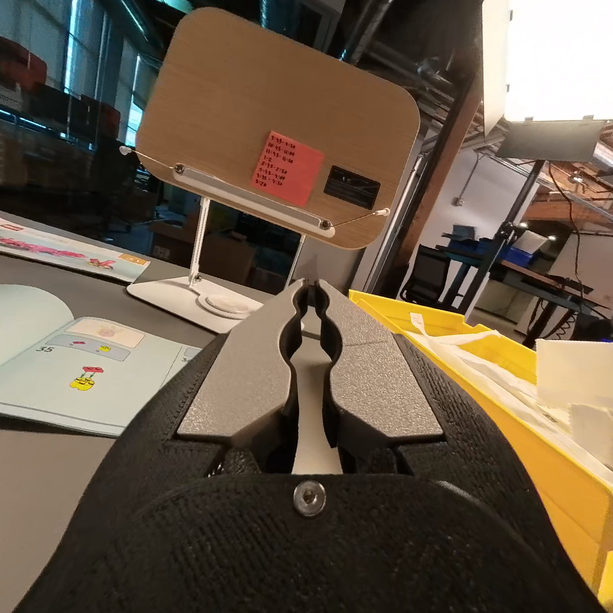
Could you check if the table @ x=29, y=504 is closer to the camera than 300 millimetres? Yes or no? Yes
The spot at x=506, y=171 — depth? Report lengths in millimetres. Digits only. 4599
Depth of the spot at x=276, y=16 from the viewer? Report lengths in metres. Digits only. 3.070
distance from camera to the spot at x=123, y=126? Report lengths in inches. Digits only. 184.3
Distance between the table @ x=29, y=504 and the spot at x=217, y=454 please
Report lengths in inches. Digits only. 5.4
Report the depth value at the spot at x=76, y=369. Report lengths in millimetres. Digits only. 204
